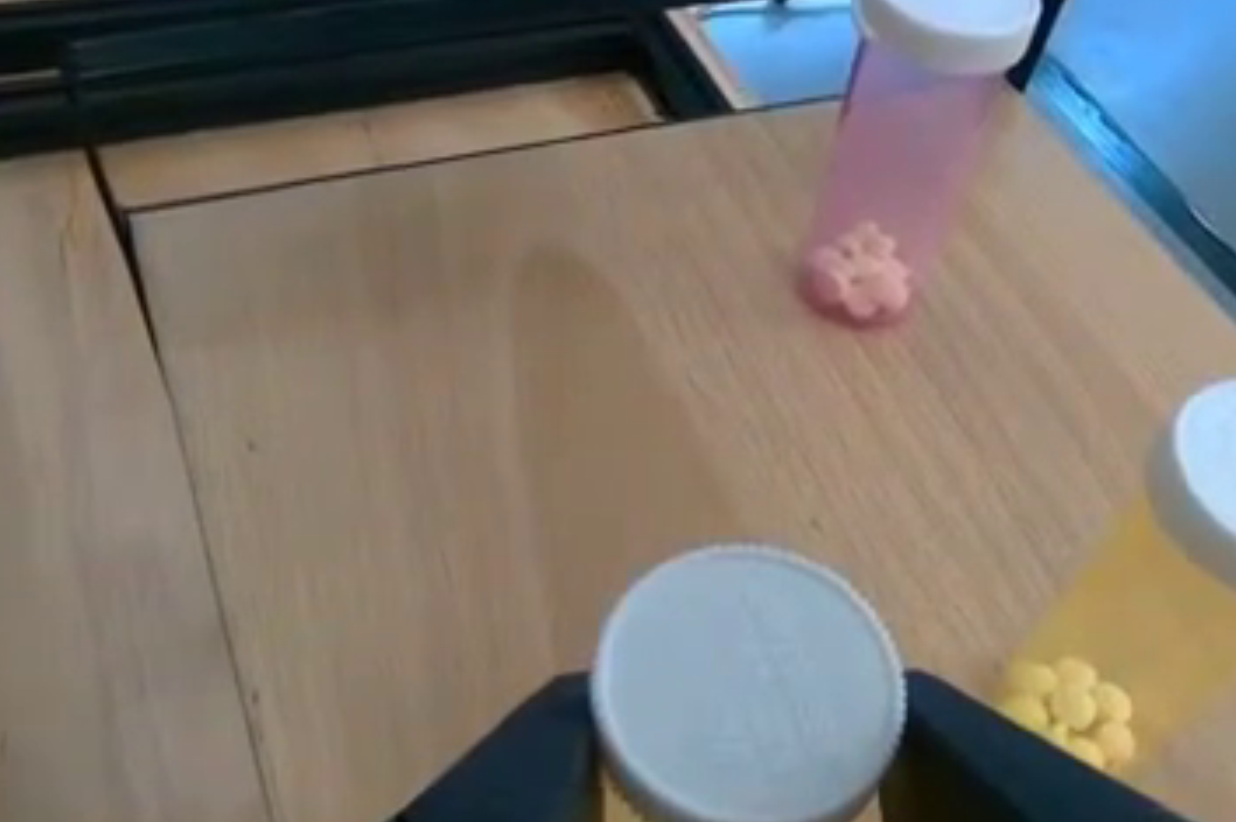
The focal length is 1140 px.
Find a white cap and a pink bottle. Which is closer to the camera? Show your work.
White cap: pixel (747, 690), depth ≈ 9.6 cm
Pink bottle: pixel (950, 1), depth ≈ 16.8 cm
Depths: 9.6 < 16.8
Closer: white cap
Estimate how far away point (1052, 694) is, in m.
0.16
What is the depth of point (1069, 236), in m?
0.23
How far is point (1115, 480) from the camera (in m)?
0.20
